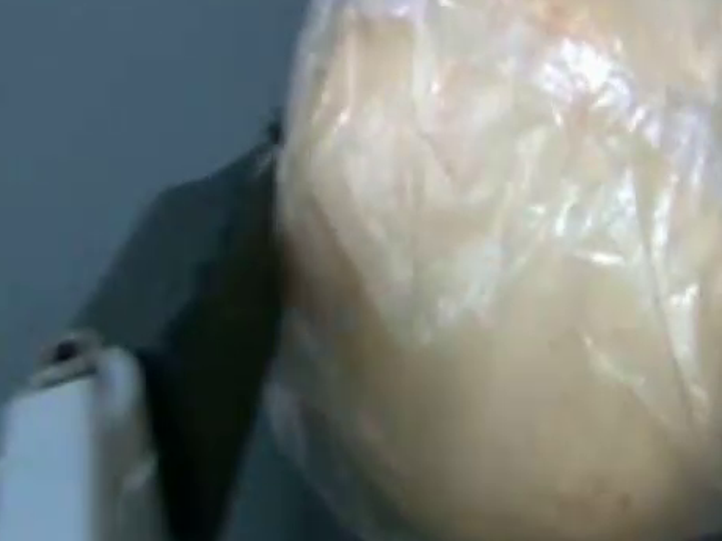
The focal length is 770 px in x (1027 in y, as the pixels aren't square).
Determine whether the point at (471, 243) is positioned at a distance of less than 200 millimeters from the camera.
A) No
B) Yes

B) Yes

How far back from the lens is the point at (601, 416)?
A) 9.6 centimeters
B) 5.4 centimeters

A) 9.6 centimeters

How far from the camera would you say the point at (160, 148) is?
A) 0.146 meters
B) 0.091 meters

A) 0.146 meters

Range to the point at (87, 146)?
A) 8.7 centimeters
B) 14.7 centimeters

B) 14.7 centimeters

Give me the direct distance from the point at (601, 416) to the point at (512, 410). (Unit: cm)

1.1 centimeters

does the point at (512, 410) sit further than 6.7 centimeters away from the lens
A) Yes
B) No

A) Yes

